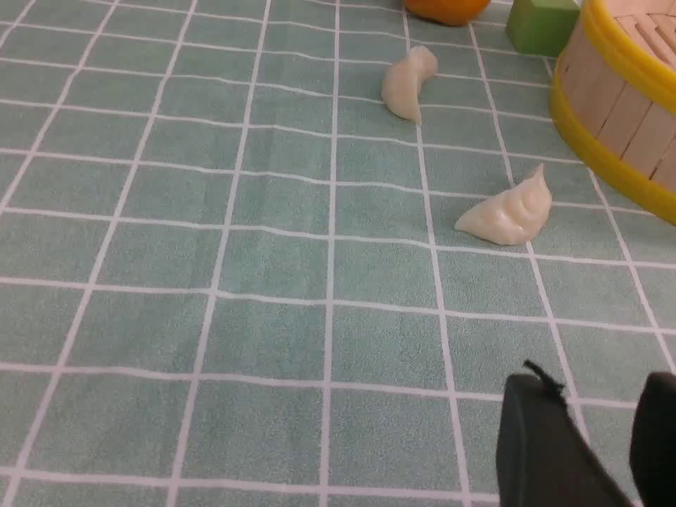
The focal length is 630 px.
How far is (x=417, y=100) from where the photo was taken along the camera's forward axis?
0.361 meters

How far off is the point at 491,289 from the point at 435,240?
0.036m

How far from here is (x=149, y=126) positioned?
0.330m

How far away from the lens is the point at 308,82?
38.0cm

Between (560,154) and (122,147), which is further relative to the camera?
(560,154)

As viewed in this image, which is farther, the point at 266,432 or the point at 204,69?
the point at 204,69

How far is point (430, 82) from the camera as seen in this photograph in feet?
1.302

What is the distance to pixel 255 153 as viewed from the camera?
325mm

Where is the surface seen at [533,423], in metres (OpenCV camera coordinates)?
(0.030, 0.026, 0.096)

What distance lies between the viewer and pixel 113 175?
301 mm

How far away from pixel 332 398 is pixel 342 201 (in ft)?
0.360

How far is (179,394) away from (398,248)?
118 mm

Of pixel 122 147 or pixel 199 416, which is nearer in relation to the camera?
pixel 199 416

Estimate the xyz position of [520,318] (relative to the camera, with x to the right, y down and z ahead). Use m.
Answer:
(0.077, 0.028, 0.269)

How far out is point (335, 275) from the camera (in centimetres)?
27.3

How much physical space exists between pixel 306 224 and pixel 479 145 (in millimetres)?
122

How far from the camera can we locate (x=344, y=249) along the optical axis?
0.934 ft
